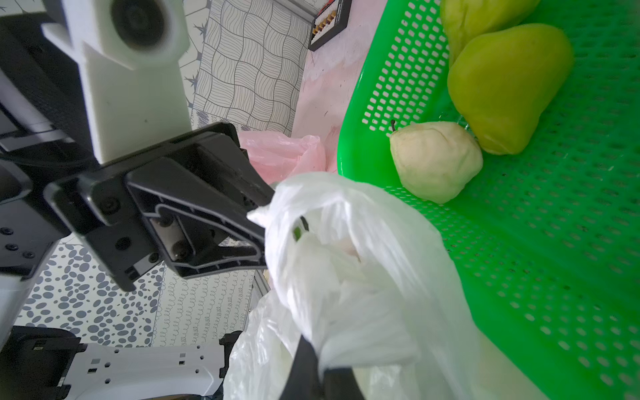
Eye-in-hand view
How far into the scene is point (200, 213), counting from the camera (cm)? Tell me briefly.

The camera is separated from point (200, 213) by 10.4 cm.

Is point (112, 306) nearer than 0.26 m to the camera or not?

no

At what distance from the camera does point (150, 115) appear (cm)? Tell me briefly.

From the lens, point (150, 115) is about 11.7 cm away.

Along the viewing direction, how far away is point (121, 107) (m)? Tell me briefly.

From where the picture was taken, point (121, 107) is about 0.105 m away.

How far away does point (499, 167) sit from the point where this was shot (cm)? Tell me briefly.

Seen from the camera, point (499, 167) lies at a depth of 20.3 cm.

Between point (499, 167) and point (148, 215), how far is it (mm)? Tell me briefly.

A straight line from point (148, 215) to point (499, 167) would be 268 mm long.

